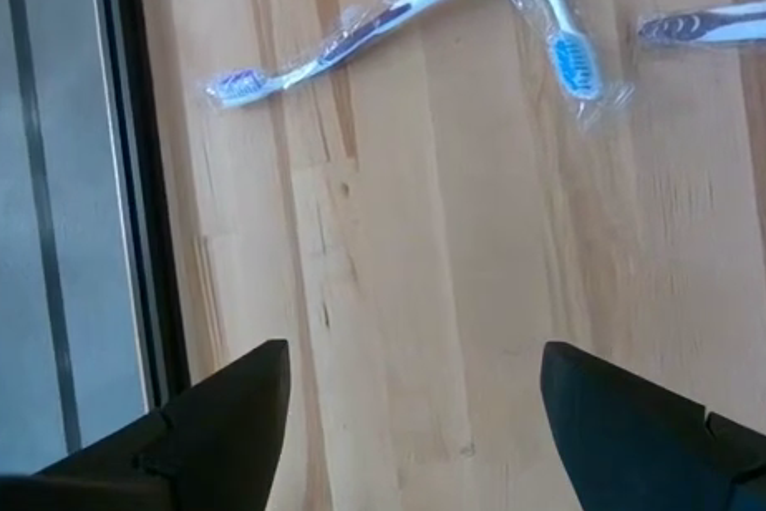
Operator: What is the two-direction offset between the gripper axis and the toothbrush at pixel (246,85)?
Robot: 8.6 cm left, 5.6 cm up.
Operator: How far does the toothbrush at pixel (246,85) lie from the point of view of this shot?
Robot: 30.8 cm.
